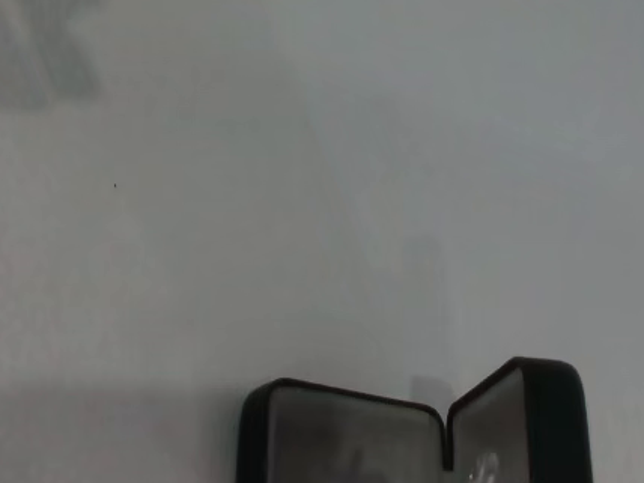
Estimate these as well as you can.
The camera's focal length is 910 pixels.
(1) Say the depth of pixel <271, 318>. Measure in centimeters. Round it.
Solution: Close to 28 centimeters.
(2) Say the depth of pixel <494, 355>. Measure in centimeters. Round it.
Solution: Close to 32 centimeters.
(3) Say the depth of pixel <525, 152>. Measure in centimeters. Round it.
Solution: Close to 36 centimeters.
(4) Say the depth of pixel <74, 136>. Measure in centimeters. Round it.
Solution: Close to 26 centimeters.
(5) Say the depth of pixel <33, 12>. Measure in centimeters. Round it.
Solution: Close to 27 centimeters.
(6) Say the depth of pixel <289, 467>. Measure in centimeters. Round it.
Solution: Close to 25 centimeters.
